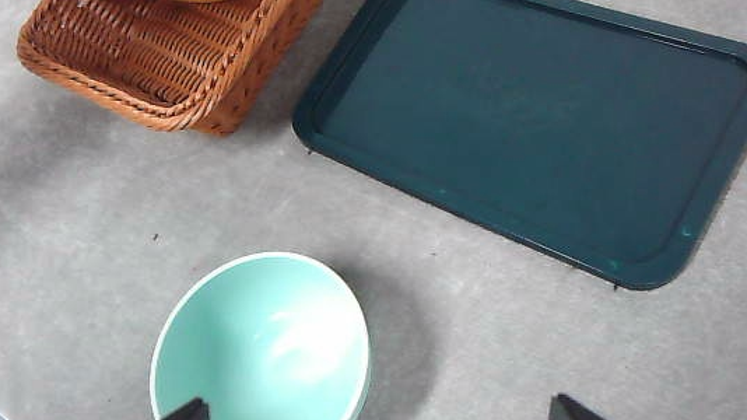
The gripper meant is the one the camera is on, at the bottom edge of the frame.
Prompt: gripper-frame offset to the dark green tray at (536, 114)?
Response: Right by 97 millimeters, then up by 18 millimeters, then forward by 292 millimeters.

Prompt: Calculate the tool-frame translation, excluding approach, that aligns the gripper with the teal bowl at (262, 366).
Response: Left by 71 millimeters, then down by 122 millimeters.

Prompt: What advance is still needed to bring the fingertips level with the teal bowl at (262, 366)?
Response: Roughly 228 millimeters.

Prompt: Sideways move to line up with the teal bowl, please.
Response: Left by 71 millimeters.

